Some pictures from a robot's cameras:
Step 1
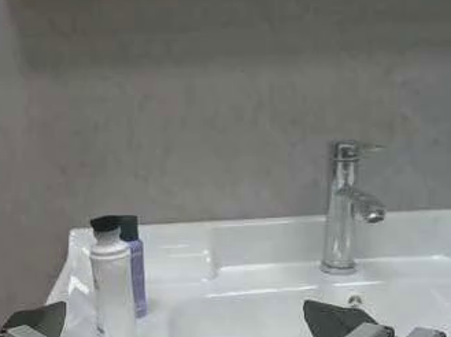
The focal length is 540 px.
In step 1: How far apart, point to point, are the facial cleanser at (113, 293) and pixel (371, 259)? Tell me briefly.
Roughly 481 millimeters in a straight line.
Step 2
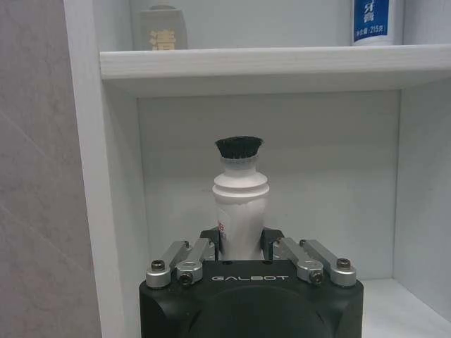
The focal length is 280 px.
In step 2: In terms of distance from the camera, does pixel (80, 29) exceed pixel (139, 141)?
no
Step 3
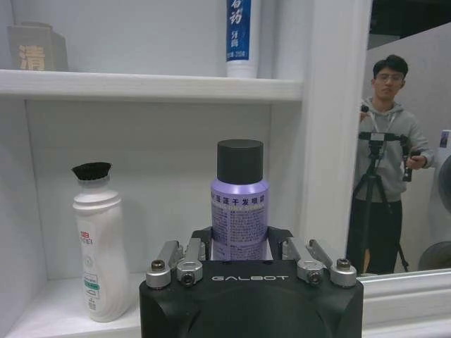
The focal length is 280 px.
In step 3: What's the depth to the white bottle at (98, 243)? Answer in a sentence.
It's 239 millimeters away.
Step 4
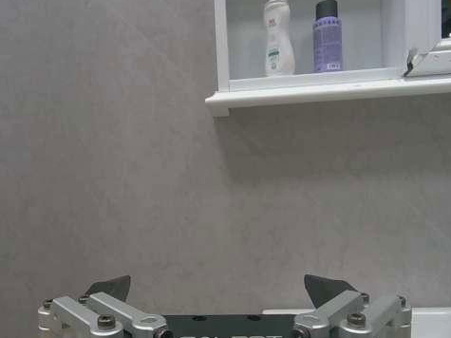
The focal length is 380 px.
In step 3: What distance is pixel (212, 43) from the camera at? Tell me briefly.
286 millimeters.
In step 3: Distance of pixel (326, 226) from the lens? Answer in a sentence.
I'd estimate 240 millimeters.
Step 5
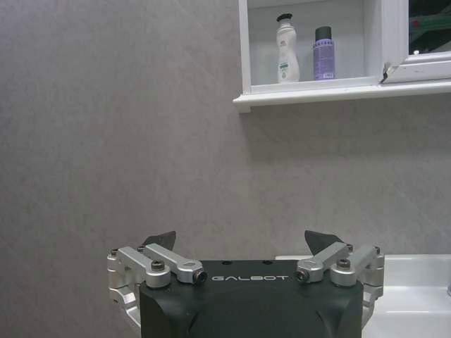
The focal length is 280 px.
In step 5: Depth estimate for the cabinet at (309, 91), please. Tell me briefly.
Roughly 555 millimeters.
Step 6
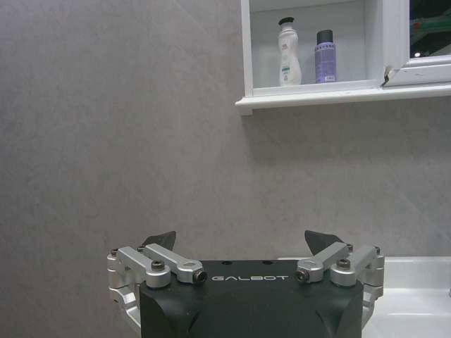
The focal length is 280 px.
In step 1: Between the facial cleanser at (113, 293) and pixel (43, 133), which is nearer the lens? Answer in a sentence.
It's the facial cleanser at (113, 293).
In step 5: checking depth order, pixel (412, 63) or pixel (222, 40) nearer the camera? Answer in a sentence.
Pixel (412, 63) is in front.
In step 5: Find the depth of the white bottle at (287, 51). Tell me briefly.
Around 579 millimeters.
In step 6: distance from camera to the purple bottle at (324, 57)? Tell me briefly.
Close to 593 millimeters.
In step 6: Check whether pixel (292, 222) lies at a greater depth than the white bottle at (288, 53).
yes
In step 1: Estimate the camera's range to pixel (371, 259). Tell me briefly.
Around 853 millimeters.
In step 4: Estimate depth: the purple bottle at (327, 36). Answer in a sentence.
The camera is 618 millimeters from the purple bottle at (327, 36).
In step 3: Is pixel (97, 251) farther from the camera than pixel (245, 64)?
no
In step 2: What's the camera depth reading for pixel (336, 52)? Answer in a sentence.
I'd estimate 175 millimeters.
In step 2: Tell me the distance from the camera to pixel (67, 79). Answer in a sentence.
It's roughly 260 millimeters from the lens.
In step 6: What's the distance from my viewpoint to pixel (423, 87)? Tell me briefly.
529 millimeters or so.
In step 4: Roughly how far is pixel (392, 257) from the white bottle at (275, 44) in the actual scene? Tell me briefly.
Roughly 426 millimeters.
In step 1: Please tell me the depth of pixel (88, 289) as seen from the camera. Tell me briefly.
Maybe 698 millimeters.
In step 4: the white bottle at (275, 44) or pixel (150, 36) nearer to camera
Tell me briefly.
The white bottle at (275, 44), by the look of it.
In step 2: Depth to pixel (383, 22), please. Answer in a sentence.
I'd say 217 millimeters.
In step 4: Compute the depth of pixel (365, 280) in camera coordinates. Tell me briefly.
Roughly 681 millimeters.
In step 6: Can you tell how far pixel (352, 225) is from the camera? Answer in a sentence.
It's roughly 675 millimeters from the lens.
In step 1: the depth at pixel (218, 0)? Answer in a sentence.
That's 801 millimeters.
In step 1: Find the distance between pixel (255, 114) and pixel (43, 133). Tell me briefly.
~322 millimeters
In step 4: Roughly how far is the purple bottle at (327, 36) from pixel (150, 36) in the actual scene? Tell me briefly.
About 312 millimeters apart.
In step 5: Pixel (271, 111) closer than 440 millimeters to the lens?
no
